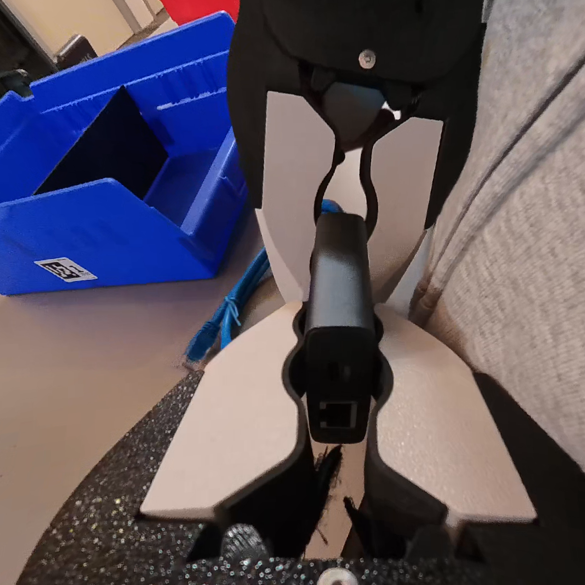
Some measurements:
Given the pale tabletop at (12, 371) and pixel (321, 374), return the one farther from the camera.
Between the pale tabletop at (12, 371) and pixel (321, 374), the greater distance from the camera belongs to the pale tabletop at (12, 371).
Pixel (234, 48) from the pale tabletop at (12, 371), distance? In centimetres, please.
A string stretched from pixel (234, 48) to the pale tabletop at (12, 371) would measure 32.7 centimeters.
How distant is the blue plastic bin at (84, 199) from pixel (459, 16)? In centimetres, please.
The actual distance between pixel (459, 16) and the blue plastic bin at (84, 199) is close to 21.5 centimeters.
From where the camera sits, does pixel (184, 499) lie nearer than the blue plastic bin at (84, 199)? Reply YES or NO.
YES
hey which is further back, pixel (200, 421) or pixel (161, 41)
Comparing pixel (200, 421) with pixel (161, 41), the object at greater depth is pixel (161, 41).
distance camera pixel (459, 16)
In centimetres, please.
The camera is separated from pixel (459, 16) by 13.0 centimeters.
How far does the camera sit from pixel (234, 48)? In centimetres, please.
From where the picture was taken, pixel (234, 48) is about 14.0 centimeters away.
